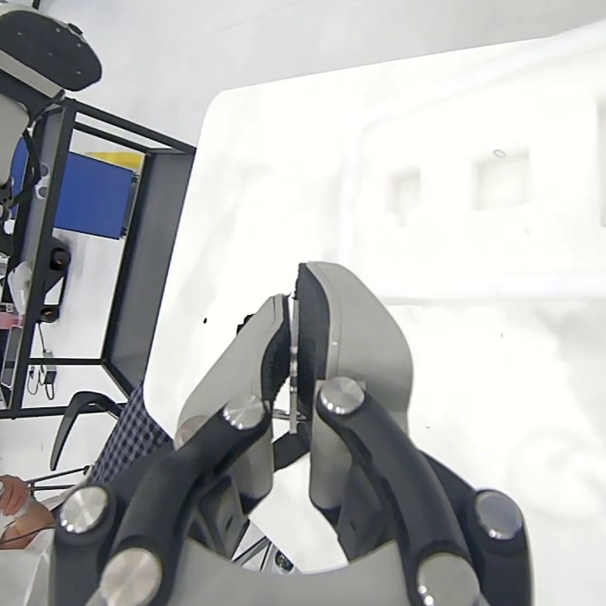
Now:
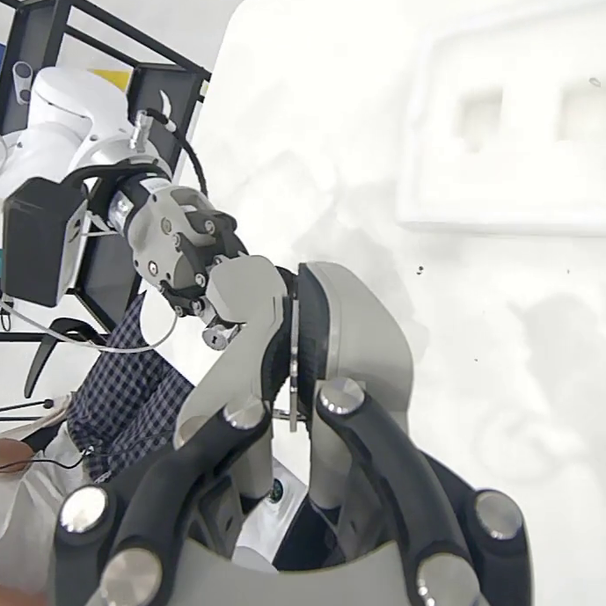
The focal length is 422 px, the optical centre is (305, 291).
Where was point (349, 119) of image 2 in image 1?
[304, 198]
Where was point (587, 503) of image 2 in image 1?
[543, 580]
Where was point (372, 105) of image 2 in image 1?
[321, 185]
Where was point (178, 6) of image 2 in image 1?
[189, 90]
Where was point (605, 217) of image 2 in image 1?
[520, 285]
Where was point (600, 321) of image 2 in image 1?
[536, 386]
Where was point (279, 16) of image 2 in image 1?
[243, 108]
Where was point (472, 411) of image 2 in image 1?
hidden
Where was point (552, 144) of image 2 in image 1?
[468, 215]
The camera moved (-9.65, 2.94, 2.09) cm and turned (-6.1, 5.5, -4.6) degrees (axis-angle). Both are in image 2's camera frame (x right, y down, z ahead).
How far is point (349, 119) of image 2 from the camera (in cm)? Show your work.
Match in image 1: (304, 198)
Lens distortion: small
Without the rotation = (304, 198) rotated by (6.1, -5.5, 4.6) degrees = (272, 148)
Disparity in x = 272 − 349 = -77 px
Pixels from centre = 272 − 305 = -33 px
Depth = (focal length × move right − pixels from centre × move ahead) ÷ disparity = (422 × (-9.65) − (-33) × 2.09) ÷ (-77) = (-4072.3 − (-68.97)) ÷ (-77) = -4003.33 ÷ (-77) = 52.0 cm
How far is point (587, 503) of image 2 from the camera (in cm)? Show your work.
Match in image 1: (543, 580)
Lens distortion: too large to triangulate
Depth ≈ 33.8 cm
